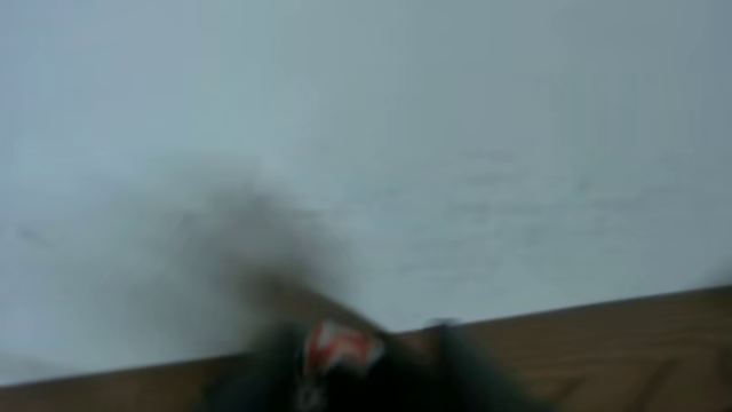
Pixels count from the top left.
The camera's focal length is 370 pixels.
Give me the range from the camera to the point at [609, 371]. [m] -> The point at [609, 371] lies at roughly 0.334 m from the camera.
What depth would a depth sensor at the camera report for the point at [709, 347]? [m] -> Measured from the camera, the point at [709, 347] is 0.378 m away.
What's the distance to the point at [149, 212] from the camera position? [m] -> Relative to the camera, the point at [149, 212] sits at a depth of 0.176 m.
Which sits further from the lens, the point at [22, 82] or the point at [94, 264]? -> Of the pair the point at [94, 264] and the point at [22, 82], the one farther out is the point at [94, 264].
distance from camera to the point at [580, 197]? [m] -> The distance from the camera to the point at [580, 197] is 0.256 m.
what is distance of the point at [146, 222] to the camera
[m] -> Along the camera's viewing axis, the point at [146, 222] is 0.179 m out.
